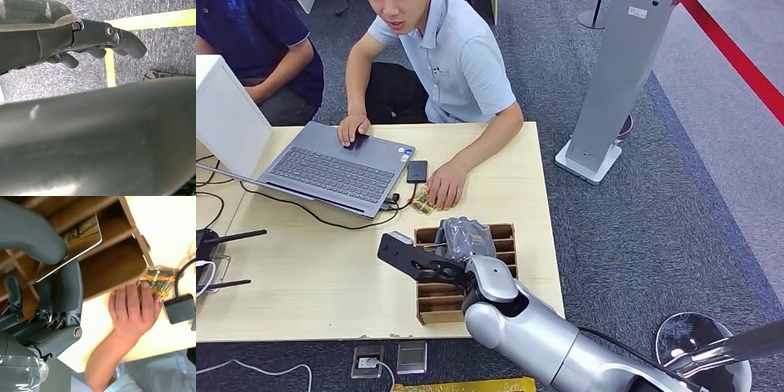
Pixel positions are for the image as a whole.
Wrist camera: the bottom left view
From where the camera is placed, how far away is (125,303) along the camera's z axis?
1.216 ft

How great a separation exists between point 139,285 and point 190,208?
0.15 metres

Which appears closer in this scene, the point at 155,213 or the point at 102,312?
the point at 155,213

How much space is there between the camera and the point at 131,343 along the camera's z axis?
1.397 feet

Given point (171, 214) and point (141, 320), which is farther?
point (141, 320)

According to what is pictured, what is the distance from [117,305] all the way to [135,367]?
17.17 inches

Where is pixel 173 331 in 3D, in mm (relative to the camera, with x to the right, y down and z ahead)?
(188, 94, 484)

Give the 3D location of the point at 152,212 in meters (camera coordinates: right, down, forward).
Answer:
(0.080, -0.123, 0.284)

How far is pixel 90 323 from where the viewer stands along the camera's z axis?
0.44 meters

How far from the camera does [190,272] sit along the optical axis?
1.208ft

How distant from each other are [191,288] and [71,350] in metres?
0.33

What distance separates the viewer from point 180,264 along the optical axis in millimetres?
351

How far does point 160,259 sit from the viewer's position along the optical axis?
0.34 meters

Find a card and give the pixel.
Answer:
[83,236]

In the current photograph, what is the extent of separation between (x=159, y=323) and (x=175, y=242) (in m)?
0.21

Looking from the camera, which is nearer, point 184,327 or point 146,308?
point 146,308

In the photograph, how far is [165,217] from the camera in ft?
0.96

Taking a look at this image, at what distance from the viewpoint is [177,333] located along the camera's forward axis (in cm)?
49.2
